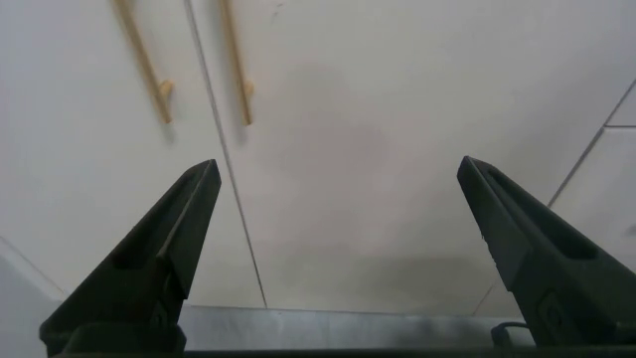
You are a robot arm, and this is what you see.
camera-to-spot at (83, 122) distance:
338mm
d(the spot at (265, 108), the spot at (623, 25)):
311mm
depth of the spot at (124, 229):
467mm
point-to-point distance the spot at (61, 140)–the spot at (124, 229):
160mm
